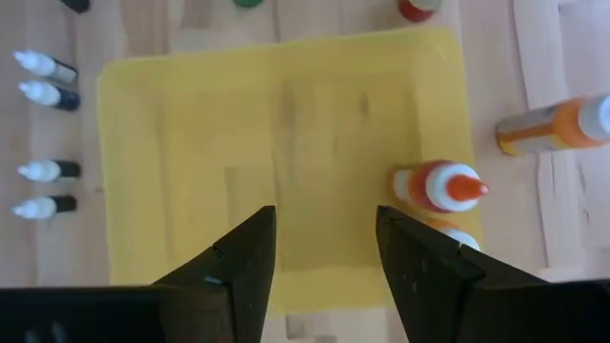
Query: Roughly how far is the yellow tray located at column 238, row 151 from pixel column 115, row 14 in the actual scene, in centimeters?
Result: 17.3 cm.
Query: Where along the depth axis is the yellow tray located at column 238, row 151, counting from the camera, in centimeters?
Result: 27.9 cm.
Query: Compare the depth of pixel column 110, row 66 and the orange bottle located at column 440, row 186; which is closer to the camera?
Result: The orange bottle located at column 440, row 186.
Query: Camera distance of pixel column 463, row 85, in centimeters?
Result: 27.6 cm.
